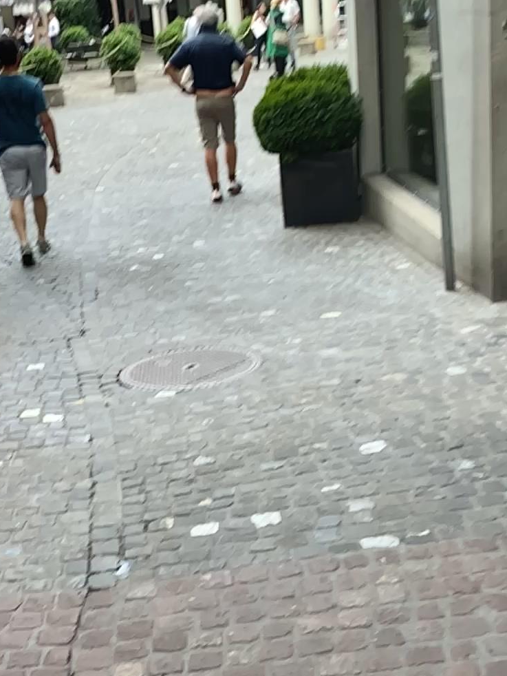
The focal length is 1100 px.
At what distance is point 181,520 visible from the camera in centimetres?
386

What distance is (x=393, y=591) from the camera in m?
3.21

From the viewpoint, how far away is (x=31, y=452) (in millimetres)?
4524

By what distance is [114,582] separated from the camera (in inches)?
137

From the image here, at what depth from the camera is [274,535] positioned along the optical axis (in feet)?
12.1

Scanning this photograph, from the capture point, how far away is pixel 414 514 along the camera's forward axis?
12.1 ft

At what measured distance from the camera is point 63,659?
3.01 metres

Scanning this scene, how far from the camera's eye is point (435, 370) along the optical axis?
489 cm

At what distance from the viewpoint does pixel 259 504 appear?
3.91 meters
